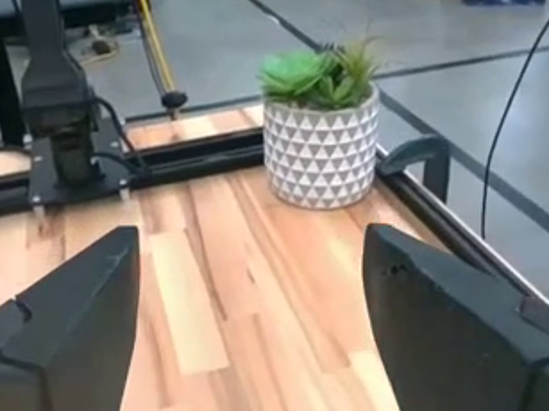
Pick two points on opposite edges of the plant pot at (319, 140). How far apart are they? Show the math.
True span ~ 12.3 cm
Opposite edges: (265, 148), (374, 148)
Span in the image = 374 - 265 = 109 px
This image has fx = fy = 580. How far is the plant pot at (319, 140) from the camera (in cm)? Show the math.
Depth = focal length * true span / span in the image = 580 * 12.3 / 109 = 65.4 cm
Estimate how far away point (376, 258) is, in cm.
10.0
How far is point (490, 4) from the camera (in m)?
4.14
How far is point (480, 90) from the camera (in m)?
2.92
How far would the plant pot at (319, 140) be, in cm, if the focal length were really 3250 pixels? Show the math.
Depth = focal length * true span / span in the image = 3250 * 12.3 / 109 = 366.7 cm
